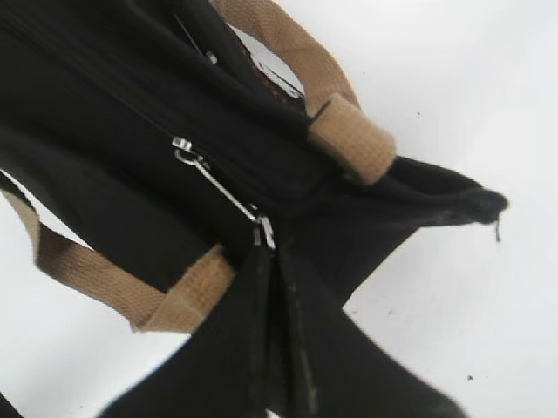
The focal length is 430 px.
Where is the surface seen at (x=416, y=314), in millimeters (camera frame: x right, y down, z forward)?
(92, 83, 294)

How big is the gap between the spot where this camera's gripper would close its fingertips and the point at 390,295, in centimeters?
19.6

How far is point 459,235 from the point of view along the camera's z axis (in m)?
0.29

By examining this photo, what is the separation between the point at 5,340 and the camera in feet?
1.02

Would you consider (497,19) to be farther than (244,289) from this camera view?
Yes

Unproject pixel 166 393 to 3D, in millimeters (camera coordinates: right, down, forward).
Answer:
(-16, 28, 60)

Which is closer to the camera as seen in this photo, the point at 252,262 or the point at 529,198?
the point at 252,262

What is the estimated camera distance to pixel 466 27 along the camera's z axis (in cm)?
29.8

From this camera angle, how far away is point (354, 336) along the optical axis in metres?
0.08

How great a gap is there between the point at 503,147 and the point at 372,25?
0.12m

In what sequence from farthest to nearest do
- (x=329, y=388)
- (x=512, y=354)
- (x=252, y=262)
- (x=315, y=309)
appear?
(x=512, y=354), (x=252, y=262), (x=315, y=309), (x=329, y=388)

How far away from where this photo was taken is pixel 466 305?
0.29 meters

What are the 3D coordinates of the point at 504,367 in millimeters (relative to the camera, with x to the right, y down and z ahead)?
(150, 118, 290)

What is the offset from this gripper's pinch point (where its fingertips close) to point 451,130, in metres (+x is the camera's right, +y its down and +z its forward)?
(0.118, -0.069, 0.175)

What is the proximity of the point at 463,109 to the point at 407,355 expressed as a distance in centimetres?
17.3

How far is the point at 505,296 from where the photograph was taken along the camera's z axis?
0.956 feet

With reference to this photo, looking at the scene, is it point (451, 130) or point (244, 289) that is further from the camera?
point (451, 130)

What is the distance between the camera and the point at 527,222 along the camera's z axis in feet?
0.96

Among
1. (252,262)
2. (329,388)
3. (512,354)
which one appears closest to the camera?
(329,388)

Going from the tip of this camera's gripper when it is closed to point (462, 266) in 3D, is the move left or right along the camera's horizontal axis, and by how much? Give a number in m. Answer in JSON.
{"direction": "right", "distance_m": 0.125}

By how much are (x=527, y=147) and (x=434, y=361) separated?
159 millimetres

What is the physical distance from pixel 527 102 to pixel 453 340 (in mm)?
169

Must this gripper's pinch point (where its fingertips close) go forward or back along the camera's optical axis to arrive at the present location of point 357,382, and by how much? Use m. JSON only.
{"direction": "back", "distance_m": 0.059}

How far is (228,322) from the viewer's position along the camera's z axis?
3.18 inches

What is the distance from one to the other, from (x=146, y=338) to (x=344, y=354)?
268mm

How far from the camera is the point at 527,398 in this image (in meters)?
0.29

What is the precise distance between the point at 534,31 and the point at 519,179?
10.2 cm
